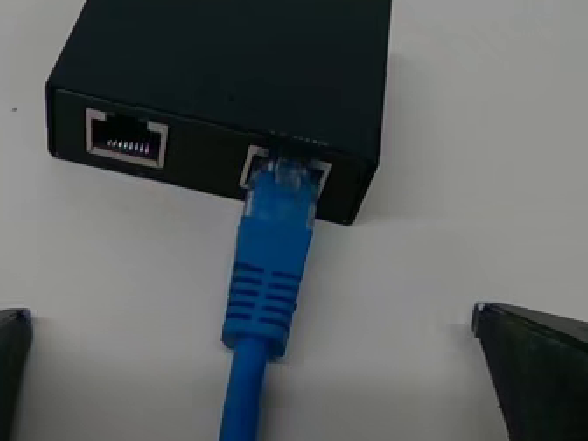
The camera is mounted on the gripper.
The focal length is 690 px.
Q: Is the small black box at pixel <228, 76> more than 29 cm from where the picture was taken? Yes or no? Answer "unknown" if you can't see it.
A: No.
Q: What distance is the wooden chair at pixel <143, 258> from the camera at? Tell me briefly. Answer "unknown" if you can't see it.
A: unknown
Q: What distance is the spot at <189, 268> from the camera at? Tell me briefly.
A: Approximately 11.7 cm.
